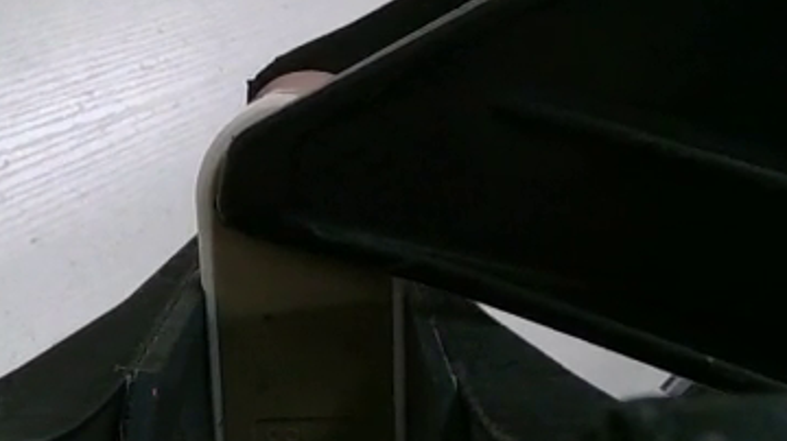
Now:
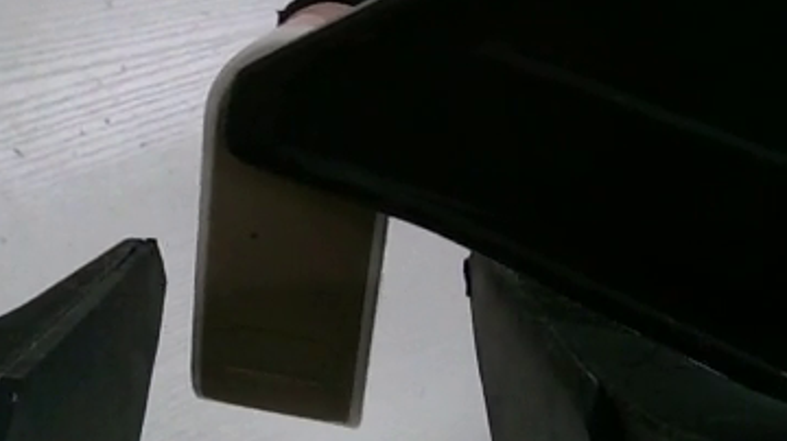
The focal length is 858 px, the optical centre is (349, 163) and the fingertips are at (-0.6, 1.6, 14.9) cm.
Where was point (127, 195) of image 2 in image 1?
[24, 295]
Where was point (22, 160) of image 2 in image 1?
out of view
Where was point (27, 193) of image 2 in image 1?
out of view
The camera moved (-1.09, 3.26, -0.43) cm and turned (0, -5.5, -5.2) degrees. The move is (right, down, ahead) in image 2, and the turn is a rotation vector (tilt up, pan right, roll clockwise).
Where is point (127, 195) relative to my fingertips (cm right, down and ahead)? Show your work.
Same point in image 1: (24, 295)
Lens distortion: small
Corrected for the turn = (24, 295) rotated by (0, 5.5, 5.2) degrees = (105, 265)
Disparity in y = 265 - 195 = 70 px
Pixels from centre = 265 - 163 = 102 px
Depth = (focal length * move down - pixels from centre * move ahead) / disparity = (858 * 3.26 - 102 * (-0.43)) / 70 = (2797.08 - (-43.86)) / 70 = 2840.94 / 70 = 40.6 cm
Right of the camera = (x - centre x) * depth / focal length = (127 - 349) * 40.6 / 858 = -10.5 cm
Down from the camera = (y - centre y) * depth / focal length = (195 - 163) * 40.6 / 858 = 1.5 cm
From the fingertips = (right, down, depth) - fingertips = (-10.5, 1.5, 40.6) - (-0.6, 1.6, 14.9) = (-9.9, -0.1, 25.7) cm
Would closing now pinch that exact spot? no
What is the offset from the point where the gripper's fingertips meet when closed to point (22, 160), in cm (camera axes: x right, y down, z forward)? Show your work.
Same point in image 1: out of view, so can't triangulate
Estimated depth: about 37.9 cm
Right of the camera = (x - centre x) * depth / focal length = (22 - 349) * 37.9 / 858 = -14.4 cm
Down from the camera = (y - centre y) * depth / focal length = (160 - 163) * 37.9 / 858 = -0.1 cm
From the fingertips = (right, down, depth) - fingertips = (-14.4, -0.1, 37.9) - (-0.6, 1.6, 14.9) = (-13.8, -1.7, 23.0) cm
Would closing now pinch that exact spot? no
